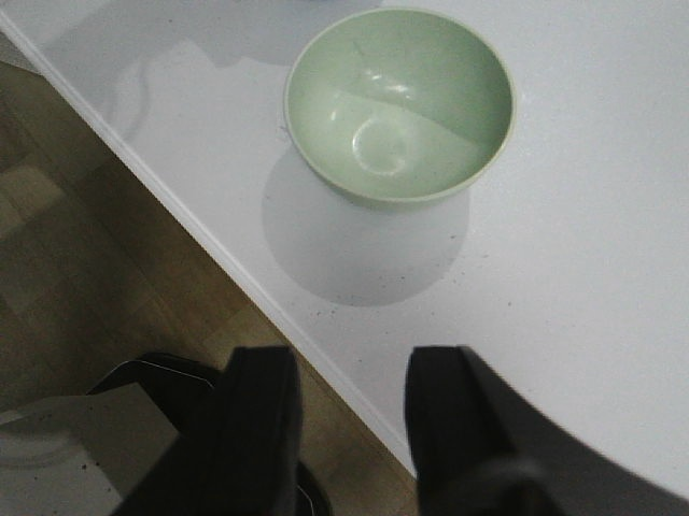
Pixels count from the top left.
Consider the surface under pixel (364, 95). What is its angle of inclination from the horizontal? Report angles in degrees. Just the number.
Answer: 26
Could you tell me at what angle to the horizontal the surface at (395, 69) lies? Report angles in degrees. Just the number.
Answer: 44
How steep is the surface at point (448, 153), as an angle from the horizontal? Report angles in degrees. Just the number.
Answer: 32
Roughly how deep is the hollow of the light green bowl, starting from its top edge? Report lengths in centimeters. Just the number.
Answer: 6
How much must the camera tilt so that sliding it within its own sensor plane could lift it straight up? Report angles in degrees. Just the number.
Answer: 70
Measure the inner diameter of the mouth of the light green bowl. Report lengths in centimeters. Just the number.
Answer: 12
